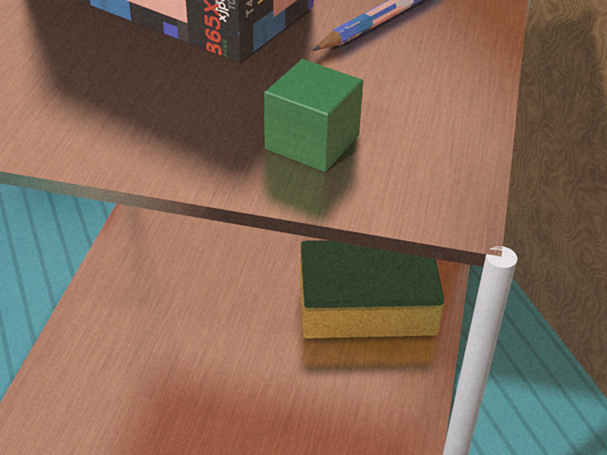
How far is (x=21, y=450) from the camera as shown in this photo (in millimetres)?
534

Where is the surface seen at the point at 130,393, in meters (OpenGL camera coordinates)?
(-0.107, -0.103, -0.565)

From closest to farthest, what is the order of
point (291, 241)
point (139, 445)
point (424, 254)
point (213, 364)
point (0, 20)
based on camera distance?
point (424, 254) → point (0, 20) → point (139, 445) → point (213, 364) → point (291, 241)

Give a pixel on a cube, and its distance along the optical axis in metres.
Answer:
(312,114), 0.340 metres

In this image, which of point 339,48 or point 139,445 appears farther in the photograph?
point 139,445

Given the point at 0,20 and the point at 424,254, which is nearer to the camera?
the point at 424,254

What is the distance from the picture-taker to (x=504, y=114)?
38.6 cm

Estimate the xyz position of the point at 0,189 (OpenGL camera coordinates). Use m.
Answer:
(-0.237, 0.029, -0.714)

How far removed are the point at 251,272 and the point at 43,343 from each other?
5.83 inches

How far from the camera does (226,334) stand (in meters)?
0.602

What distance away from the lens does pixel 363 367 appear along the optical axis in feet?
1.916

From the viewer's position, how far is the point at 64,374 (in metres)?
0.575

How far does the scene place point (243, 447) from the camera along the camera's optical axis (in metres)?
0.538

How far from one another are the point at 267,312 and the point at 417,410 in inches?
4.85

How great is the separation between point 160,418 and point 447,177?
27.8cm

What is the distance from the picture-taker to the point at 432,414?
1.831 feet

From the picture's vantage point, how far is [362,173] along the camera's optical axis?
0.355 metres

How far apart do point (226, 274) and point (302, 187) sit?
0.303 m
